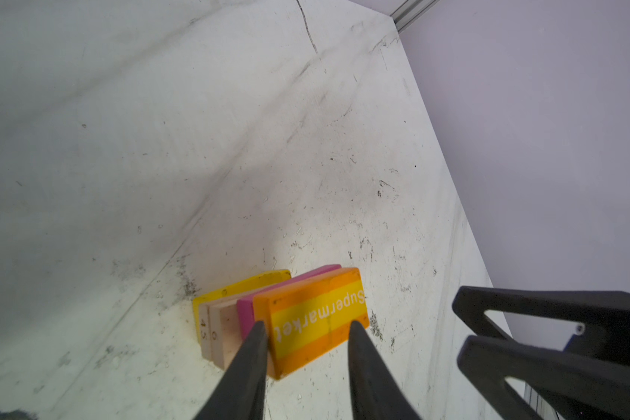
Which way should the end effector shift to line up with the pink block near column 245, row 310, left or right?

Left.

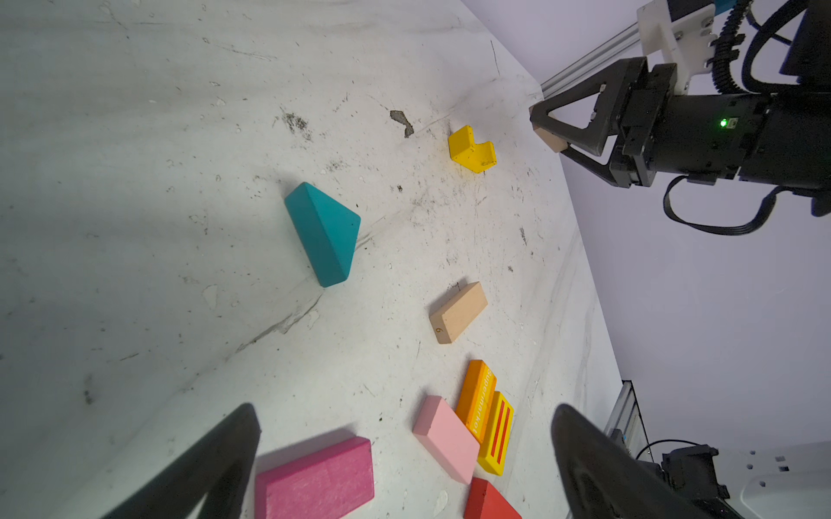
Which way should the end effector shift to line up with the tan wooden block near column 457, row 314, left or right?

Right.

